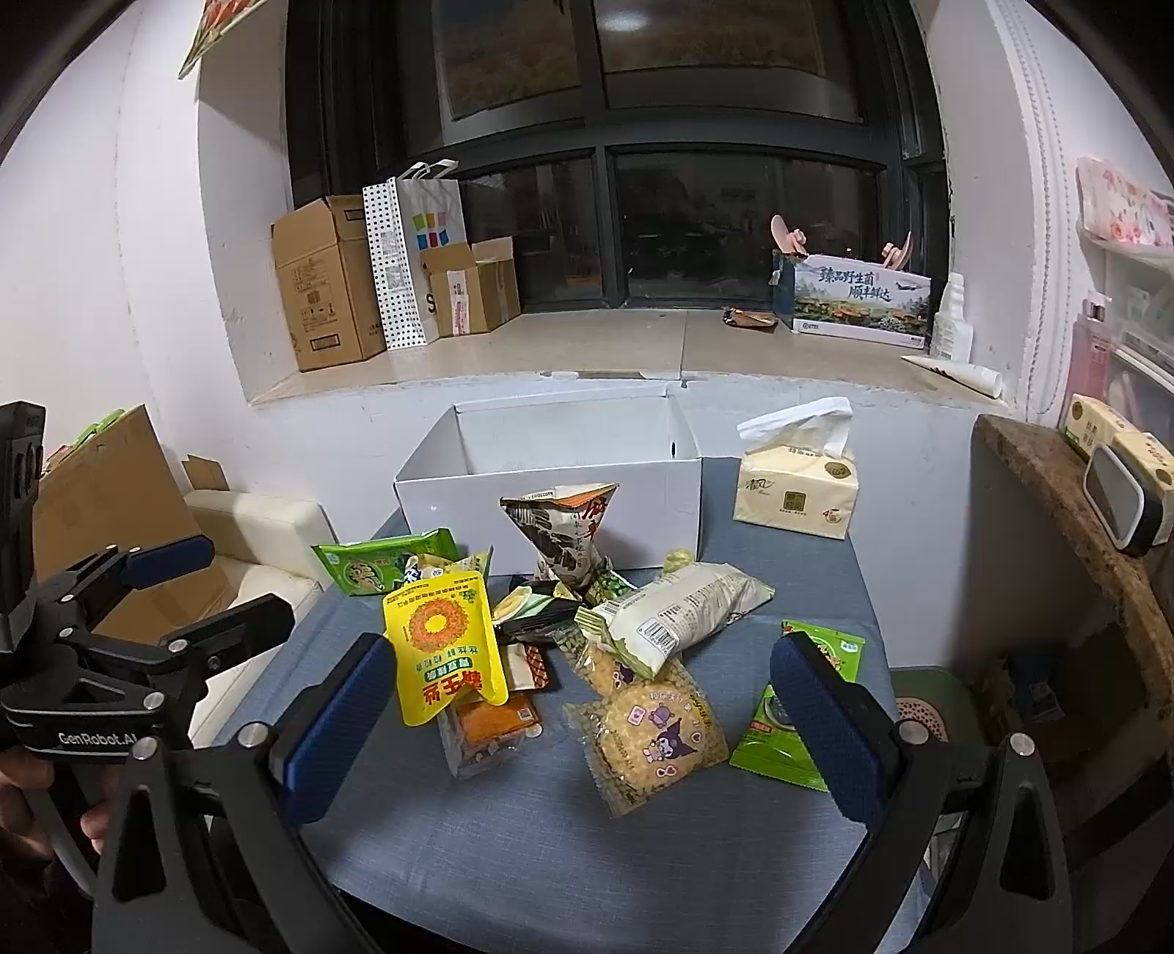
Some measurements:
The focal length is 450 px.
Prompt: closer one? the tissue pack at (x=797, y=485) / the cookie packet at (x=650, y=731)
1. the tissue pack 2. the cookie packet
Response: 2

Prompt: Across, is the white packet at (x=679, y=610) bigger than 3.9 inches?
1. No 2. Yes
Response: 1

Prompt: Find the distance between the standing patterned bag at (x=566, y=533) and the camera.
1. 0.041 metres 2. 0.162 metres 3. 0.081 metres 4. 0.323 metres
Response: 4

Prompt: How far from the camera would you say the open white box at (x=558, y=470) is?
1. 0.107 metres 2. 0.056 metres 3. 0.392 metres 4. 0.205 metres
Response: 3

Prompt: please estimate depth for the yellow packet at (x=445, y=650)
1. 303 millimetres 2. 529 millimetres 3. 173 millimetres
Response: 1

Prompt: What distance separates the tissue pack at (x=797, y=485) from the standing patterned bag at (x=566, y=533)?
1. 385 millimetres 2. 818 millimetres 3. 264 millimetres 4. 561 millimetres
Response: 3

